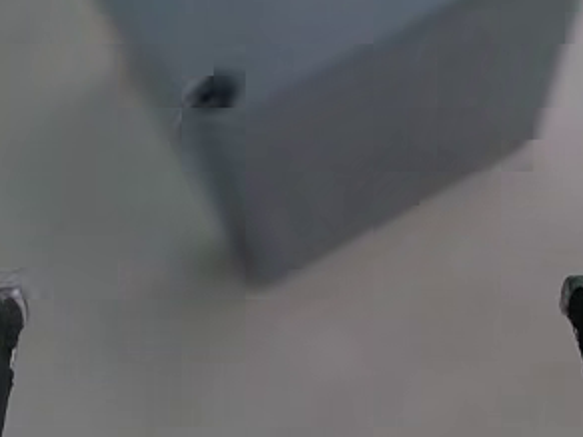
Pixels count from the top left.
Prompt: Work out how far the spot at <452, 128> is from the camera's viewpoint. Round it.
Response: 16 cm

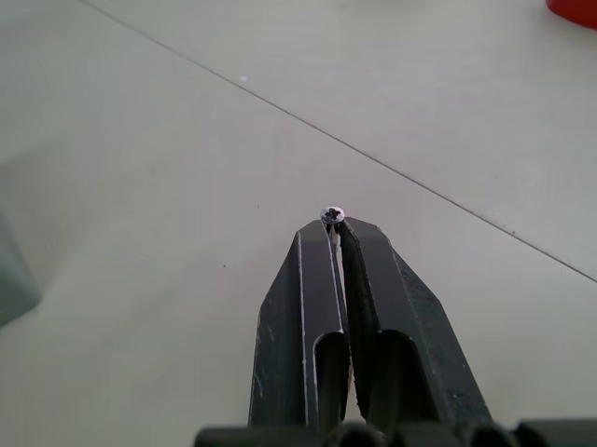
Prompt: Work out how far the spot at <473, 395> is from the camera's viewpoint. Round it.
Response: 6 cm

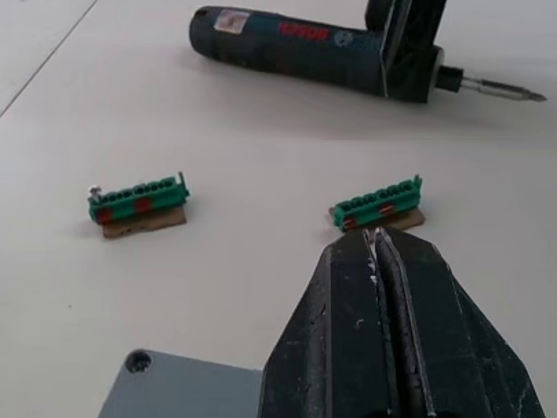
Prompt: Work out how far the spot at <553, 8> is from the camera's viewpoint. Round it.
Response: 43 cm

